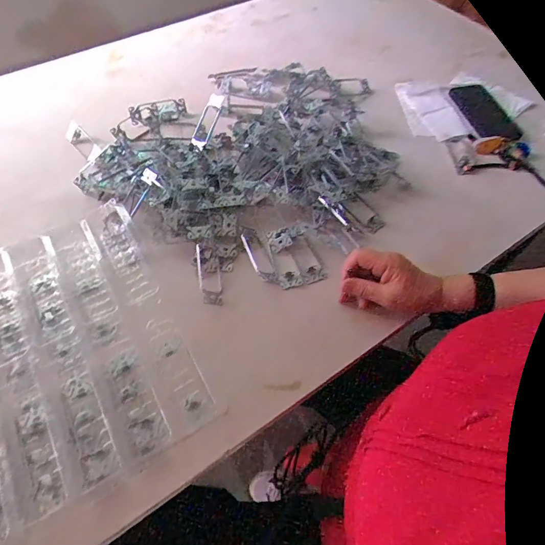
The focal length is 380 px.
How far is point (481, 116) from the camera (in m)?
0.713
